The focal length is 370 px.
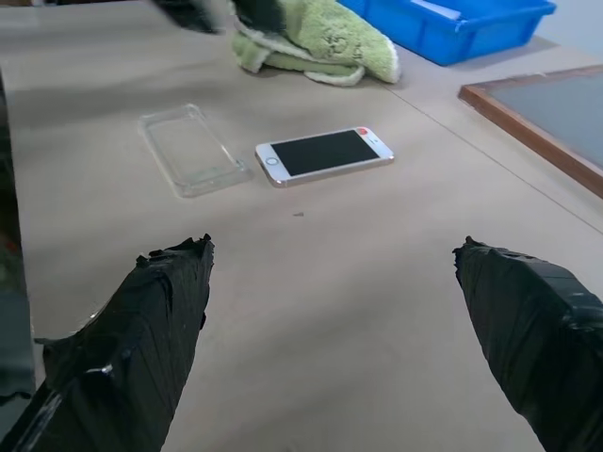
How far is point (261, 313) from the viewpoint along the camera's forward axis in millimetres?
217

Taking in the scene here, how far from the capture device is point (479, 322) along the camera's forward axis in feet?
0.290

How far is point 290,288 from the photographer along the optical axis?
9.05 inches

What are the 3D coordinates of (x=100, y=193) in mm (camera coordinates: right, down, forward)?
(-150, -25, 282)

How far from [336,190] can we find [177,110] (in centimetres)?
18.8

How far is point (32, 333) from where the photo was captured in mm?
202

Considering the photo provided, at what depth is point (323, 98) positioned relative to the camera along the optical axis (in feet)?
1.355

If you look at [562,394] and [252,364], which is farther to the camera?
[252,364]

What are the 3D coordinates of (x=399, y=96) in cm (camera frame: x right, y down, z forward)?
(12.0, -15.2, 43.4)

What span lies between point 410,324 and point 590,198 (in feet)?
0.758

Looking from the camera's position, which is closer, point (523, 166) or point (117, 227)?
point (117, 227)

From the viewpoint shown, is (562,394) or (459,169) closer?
(562,394)

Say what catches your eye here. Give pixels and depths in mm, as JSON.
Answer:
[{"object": "case", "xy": [194, 151], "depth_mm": 326}, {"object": "phone", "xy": [325, 153], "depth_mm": 332}]

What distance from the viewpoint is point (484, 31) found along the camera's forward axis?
50.9 cm

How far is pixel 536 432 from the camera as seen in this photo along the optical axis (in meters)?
0.068

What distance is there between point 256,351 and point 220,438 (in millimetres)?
45

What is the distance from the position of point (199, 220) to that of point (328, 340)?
127 millimetres

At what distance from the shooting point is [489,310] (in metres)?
0.084
